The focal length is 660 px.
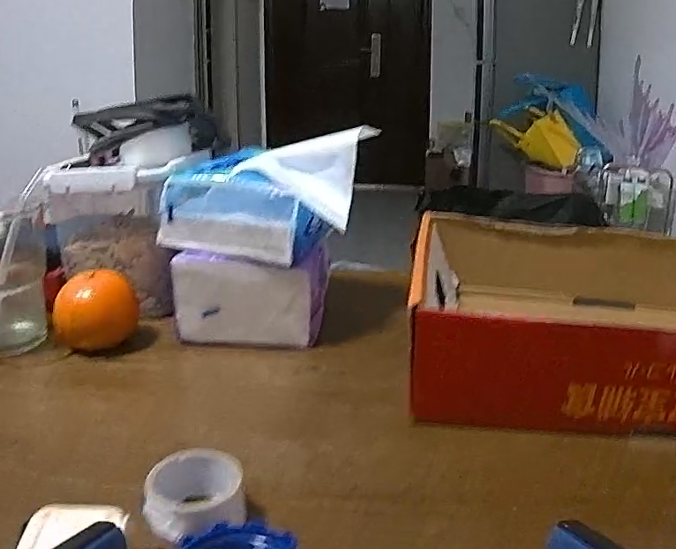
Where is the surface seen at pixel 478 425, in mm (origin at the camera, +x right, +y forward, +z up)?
(81, 367, -86)

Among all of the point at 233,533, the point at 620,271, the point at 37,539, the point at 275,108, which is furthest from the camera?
the point at 275,108

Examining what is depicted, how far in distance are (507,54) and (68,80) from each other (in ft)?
6.373

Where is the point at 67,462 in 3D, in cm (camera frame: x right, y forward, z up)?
(-14.9, 33.1, -10.0)

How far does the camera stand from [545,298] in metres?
0.564

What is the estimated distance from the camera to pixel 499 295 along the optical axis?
568 mm

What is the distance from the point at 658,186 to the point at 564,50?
118.3 centimetres

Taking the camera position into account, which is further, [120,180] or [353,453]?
[120,180]

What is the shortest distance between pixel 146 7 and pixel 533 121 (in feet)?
5.740

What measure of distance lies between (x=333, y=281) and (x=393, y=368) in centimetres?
18.1

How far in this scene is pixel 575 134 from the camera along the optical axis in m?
2.501

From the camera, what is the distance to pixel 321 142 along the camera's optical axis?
0.490 m

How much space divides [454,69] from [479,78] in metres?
1.687

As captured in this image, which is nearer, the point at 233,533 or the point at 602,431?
the point at 233,533

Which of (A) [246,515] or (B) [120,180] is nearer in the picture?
(A) [246,515]

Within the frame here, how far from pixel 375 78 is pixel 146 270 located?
438.7 cm

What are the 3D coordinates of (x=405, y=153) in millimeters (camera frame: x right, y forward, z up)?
(489, 4773, 893)

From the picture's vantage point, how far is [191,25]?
3.298 meters

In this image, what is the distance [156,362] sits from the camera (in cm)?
44.9

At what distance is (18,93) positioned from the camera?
262.8 centimetres

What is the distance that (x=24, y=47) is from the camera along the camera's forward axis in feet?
8.403

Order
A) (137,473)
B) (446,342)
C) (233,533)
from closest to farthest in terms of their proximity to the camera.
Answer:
(233,533) → (137,473) → (446,342)

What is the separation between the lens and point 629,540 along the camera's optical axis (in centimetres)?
26.9
